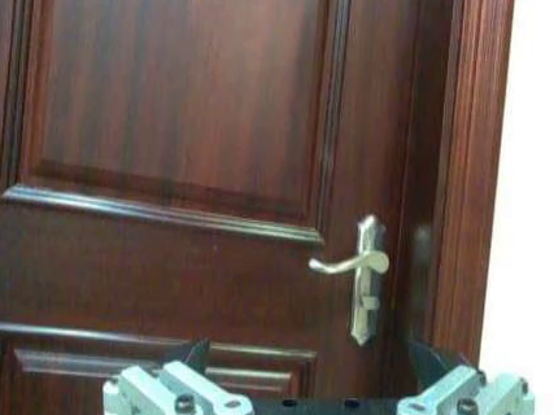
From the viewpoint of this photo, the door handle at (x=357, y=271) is 57.5 centimeters away.
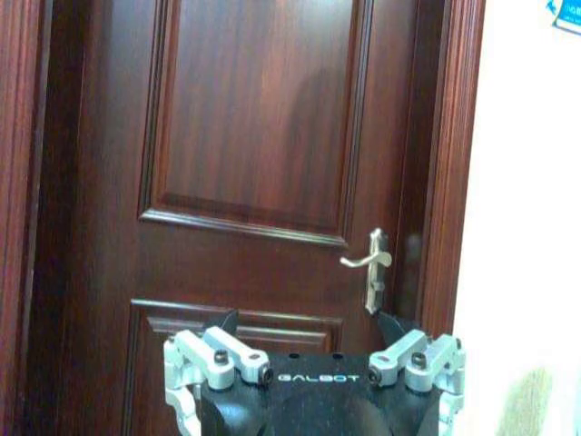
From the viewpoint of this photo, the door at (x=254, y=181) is 58.7 centimeters away.
